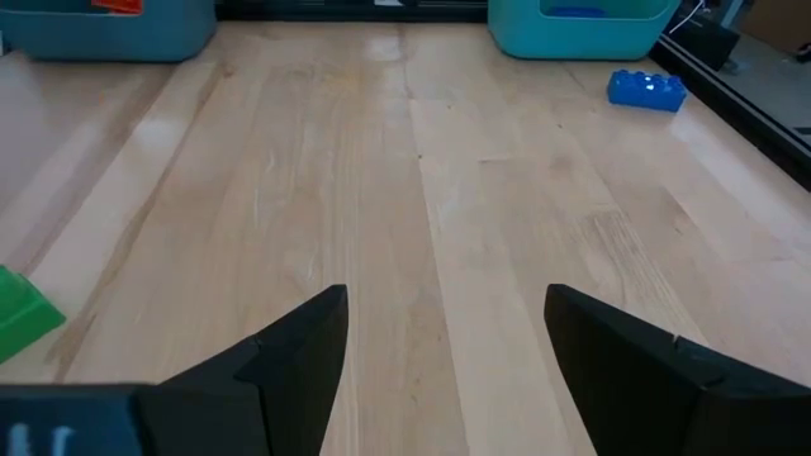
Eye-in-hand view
In gripper coordinates, how is the teal bin at 534,33 offset from the fingertips (inches)? Just the number. Positive means right and up and forward.
Answer:
4.7, 3.9, 14.8
To center the green brick at 32,317 on the gripper's axis, what sideways and vertical motion is required (inches)? Just the number. Count right and up as positive.
Answer:
-7.5, -2.0
left or right of the jaws: the blue block at 640,89
Answer:
right
From the camera's perspective on the wrist, up or down to point at the blue block at 640,89?
Answer:
up
Estimate the distance from the camera to the blue block at 640,89. In inches, please. Just the number.
Answer:
15.0
Does the TCP fall short of the green brick at 32,317 after 4 inches along its heading? (Y/N)
Answer:
N
